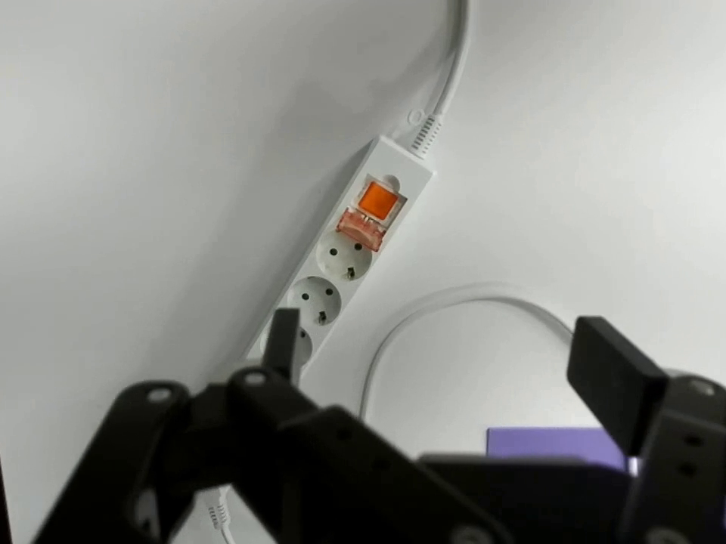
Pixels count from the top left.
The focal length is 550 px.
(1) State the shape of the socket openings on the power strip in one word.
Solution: Round
(2) What is the depth value of the orange switch at (377, 199) in mm? Roughly is fine.
Solution: About 387mm.
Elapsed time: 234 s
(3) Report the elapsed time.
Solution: 234 seconds
(4) Which is closer to where the photo was taken from, the white power strip at (351, 252) or the point at (503, 499)?
Solution: the point at (503, 499)
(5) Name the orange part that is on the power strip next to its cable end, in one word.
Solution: Switch
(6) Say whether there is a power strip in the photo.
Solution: Yes, there is a power strip in the photo.
